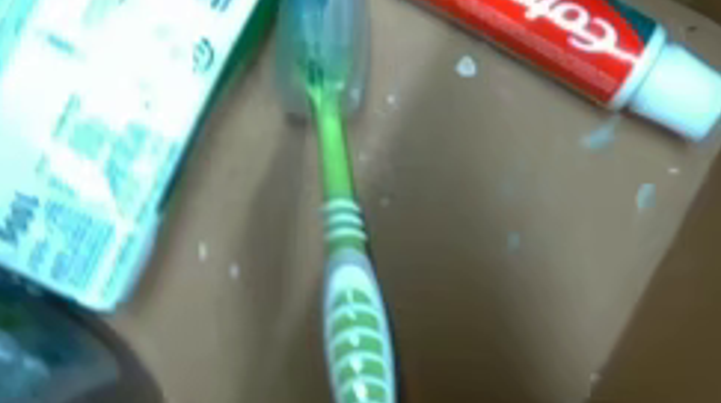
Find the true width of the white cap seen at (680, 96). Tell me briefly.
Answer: 0.020 m, roughly.
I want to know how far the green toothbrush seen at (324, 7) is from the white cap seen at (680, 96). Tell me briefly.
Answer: Somewhere around 0.083 m.
